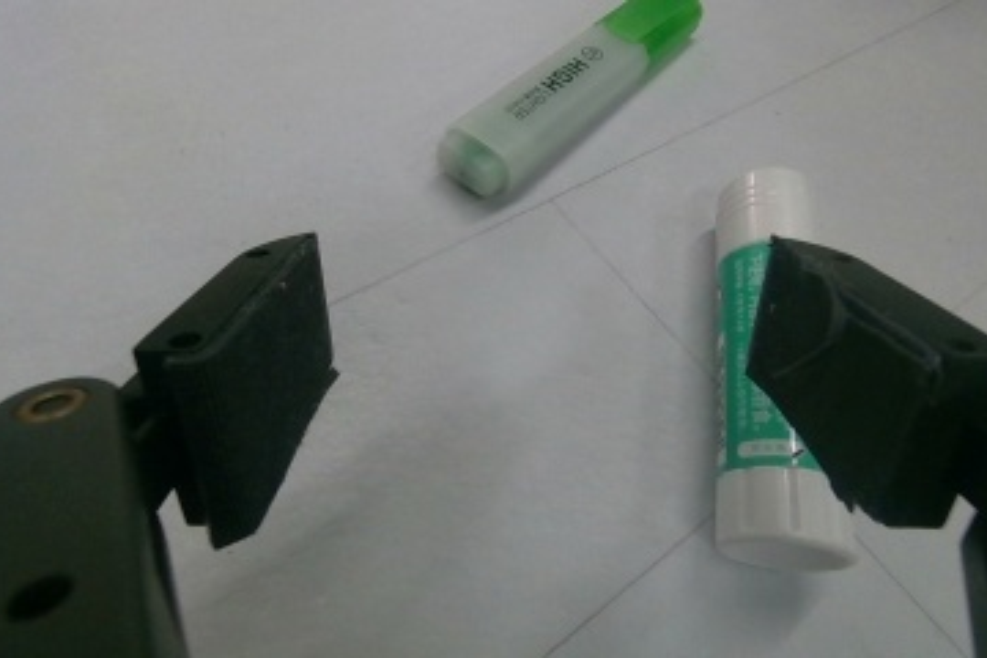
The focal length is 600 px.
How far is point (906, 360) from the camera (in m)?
0.07
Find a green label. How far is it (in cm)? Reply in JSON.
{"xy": [758, 437], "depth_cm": 12.0}
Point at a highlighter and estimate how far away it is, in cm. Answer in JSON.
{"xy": [519, 130], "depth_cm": 16.8}
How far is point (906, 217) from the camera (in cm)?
18.6
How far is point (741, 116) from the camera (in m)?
0.20
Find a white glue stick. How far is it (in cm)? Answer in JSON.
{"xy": [782, 516], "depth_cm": 11.1}
